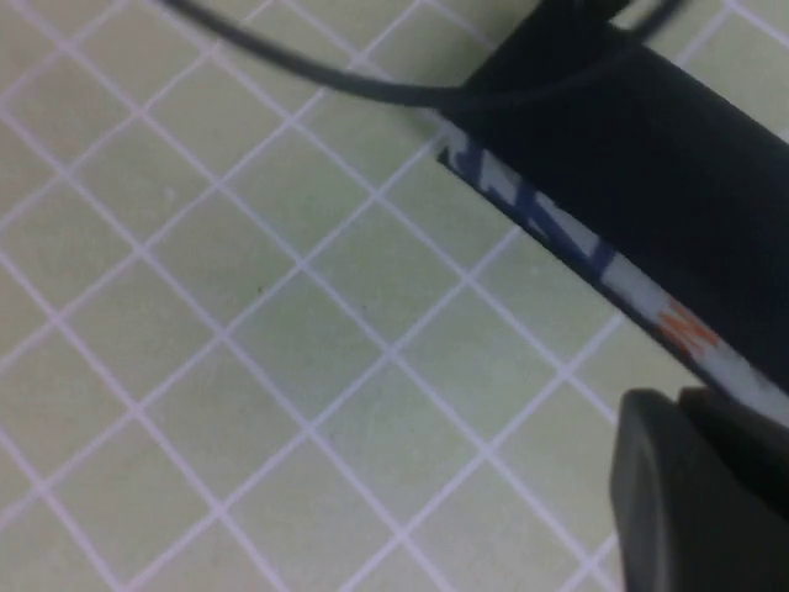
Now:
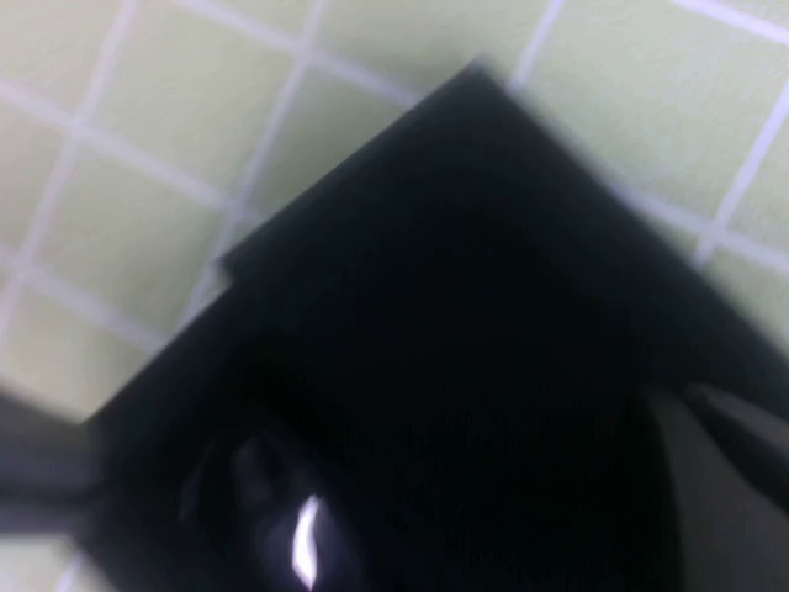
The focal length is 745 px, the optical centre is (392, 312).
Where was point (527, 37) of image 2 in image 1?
out of view
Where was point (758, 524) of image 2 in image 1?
on the gripper
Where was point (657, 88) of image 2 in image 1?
out of view
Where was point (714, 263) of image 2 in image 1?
out of view
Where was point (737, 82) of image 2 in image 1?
out of view
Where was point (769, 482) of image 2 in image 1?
on the gripper
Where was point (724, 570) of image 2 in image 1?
on the gripper
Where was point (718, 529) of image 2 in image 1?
on the gripper
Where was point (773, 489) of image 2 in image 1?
on the gripper
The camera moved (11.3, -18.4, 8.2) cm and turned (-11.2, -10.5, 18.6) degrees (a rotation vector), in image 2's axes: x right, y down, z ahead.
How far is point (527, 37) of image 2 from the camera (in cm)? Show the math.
Same point in image 1: out of view, so can't triangulate
Estimated depth ≈ 17.8 cm
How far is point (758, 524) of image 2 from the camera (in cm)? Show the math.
Same point in image 1: it moves with the camera, so can't triangulate
Estimated depth ≈ 7.9 cm
